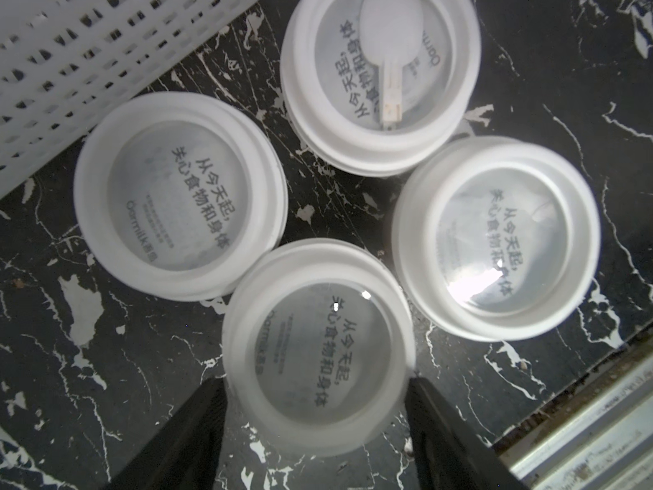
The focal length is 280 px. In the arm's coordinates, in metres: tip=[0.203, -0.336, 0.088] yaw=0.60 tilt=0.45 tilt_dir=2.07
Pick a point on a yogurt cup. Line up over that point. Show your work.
Yogurt cup: pixel (180, 186)
Where the gripper would land: (318, 392)
Offset right in the image ≈ -0.051 m
Offset up in the image ≈ 0.067 m
Image right, in the arm's axes = (cos(yaw), sin(yaw)) = (cos(0.60), sin(0.60)) = (0.825, 0.565)
Image up, in the arm's axes = (-sin(yaw), cos(yaw)) = (-0.565, 0.825)
Move = offset right × image right + offset up × image up = -0.051 × (0.825, 0.565) + 0.067 × (-0.565, 0.825) = (-0.080, 0.026) m
Target = tip + move = (0.203, -0.336) + (-0.080, 0.026) = (0.123, -0.310) m
Length of the move = √((-0.080)² + 0.026²) = 0.084 m
Lined up before the move (within 0.02 m)? 0.084 ≥ 0.02, so no
